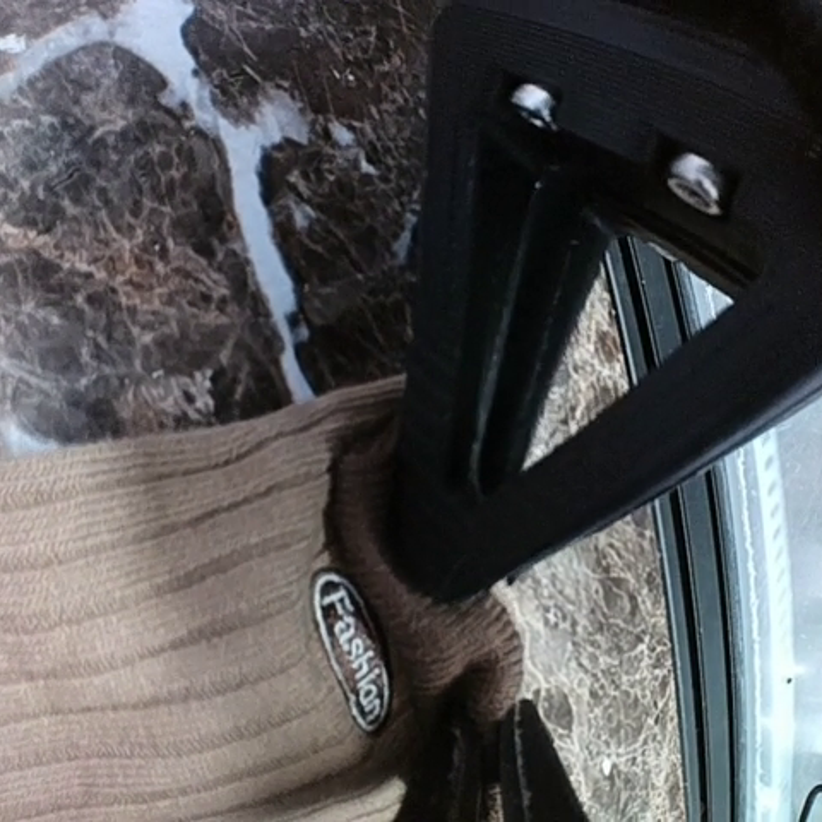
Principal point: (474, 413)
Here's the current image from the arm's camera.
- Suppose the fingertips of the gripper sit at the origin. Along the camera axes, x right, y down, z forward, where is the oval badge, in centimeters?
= [-2.0, -2.2, -1.4]
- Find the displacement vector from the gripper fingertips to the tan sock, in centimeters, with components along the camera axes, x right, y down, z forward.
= [-3.7, -2.7, -3.1]
